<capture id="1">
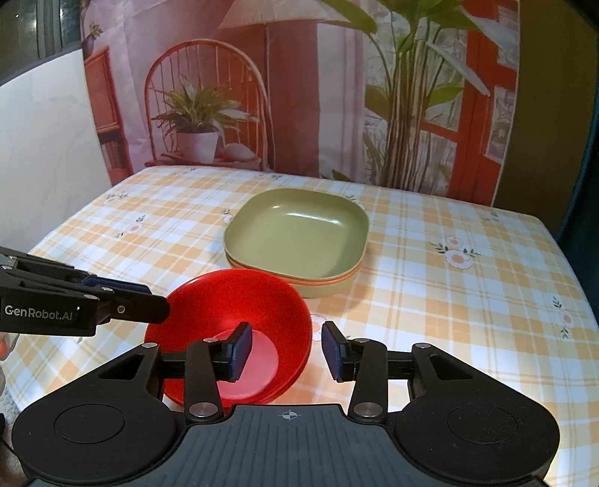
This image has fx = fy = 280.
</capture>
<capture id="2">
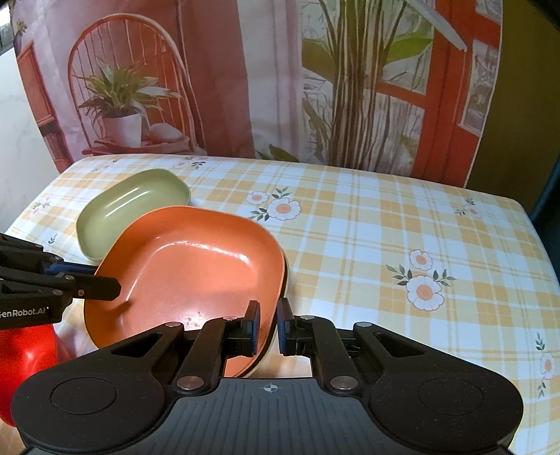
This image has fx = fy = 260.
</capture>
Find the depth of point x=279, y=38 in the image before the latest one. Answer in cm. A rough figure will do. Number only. 44
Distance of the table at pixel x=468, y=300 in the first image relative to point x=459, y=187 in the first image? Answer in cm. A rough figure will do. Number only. 33
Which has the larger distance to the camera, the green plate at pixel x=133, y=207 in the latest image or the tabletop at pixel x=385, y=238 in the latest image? green plate
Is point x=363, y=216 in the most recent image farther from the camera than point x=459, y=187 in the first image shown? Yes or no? no
